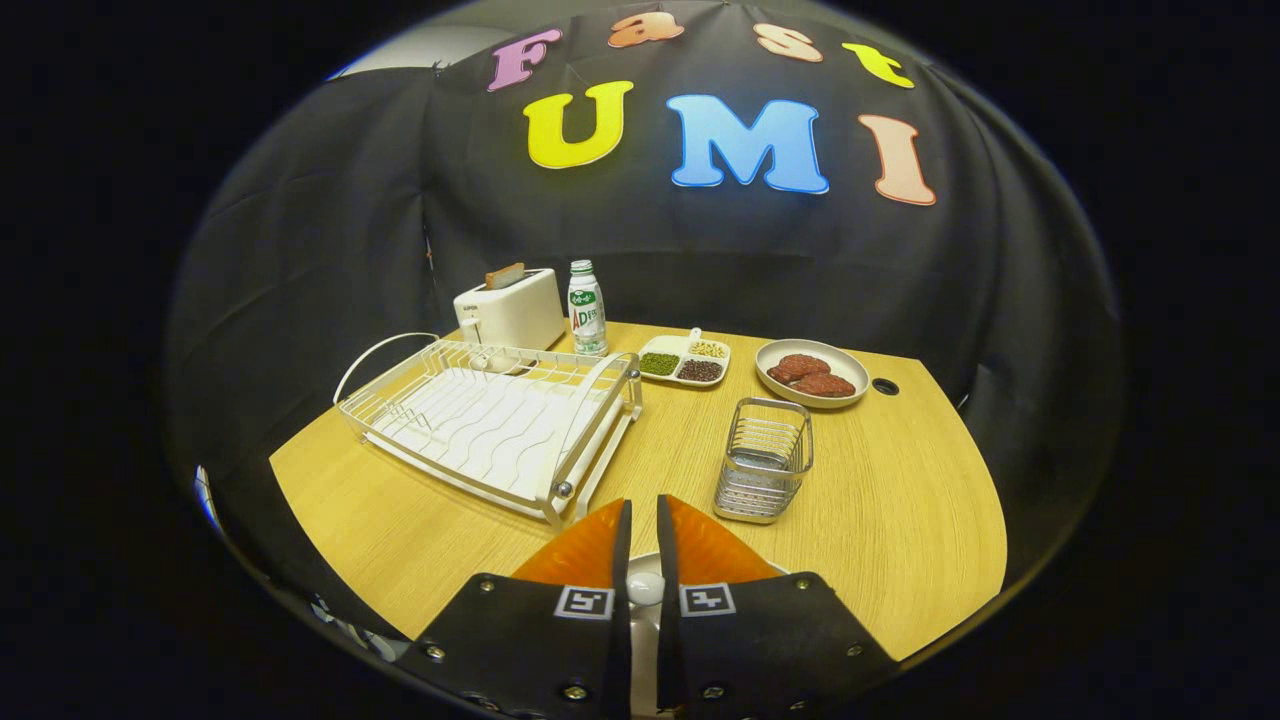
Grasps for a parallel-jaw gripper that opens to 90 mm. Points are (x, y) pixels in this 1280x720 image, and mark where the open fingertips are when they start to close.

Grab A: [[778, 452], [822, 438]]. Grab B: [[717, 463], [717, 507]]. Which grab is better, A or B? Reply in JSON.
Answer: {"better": "A", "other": "finger_hits_object"}

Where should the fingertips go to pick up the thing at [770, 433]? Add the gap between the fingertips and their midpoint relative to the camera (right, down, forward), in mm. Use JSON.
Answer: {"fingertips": [[715, 466], [806, 477]], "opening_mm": 88, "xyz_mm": [104, 105, 274]}

